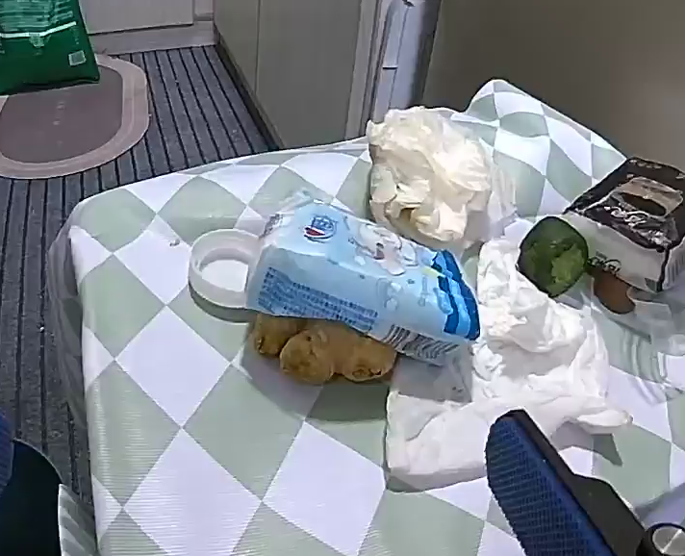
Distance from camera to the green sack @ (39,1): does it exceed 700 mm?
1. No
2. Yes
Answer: 2.
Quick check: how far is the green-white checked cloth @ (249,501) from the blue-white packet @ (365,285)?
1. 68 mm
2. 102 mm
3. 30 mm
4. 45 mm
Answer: 1.
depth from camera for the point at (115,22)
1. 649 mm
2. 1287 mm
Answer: 2.
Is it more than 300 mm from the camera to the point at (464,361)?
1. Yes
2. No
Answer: 2.
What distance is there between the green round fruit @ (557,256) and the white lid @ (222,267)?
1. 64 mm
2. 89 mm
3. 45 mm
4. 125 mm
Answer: 4.
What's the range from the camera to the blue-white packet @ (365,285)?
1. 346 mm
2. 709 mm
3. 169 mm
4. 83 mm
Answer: 3.
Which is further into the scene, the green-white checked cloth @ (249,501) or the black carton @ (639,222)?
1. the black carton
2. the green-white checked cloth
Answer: 1.
